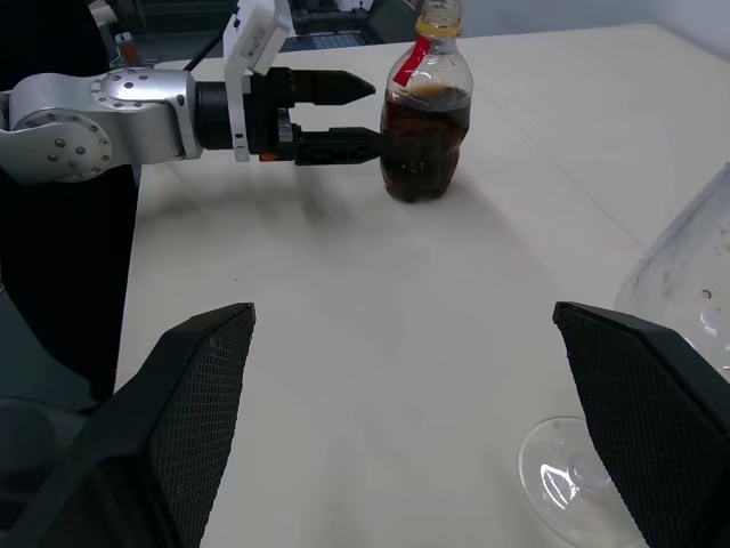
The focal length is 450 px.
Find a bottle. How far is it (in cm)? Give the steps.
Pixel: (427, 111)
Edges: (386, 95), (470, 105)
Size in the image = sqrt((470 - 386)**2 + (105 - 95)**2) = 85 px
True size ~ 6.6 cm
Distance = focal length * true size / size in the image = 450 * 6.6 / 85 = 34.9 cm
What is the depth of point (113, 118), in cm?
29.2
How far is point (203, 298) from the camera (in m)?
0.33
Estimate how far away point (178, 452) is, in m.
0.06
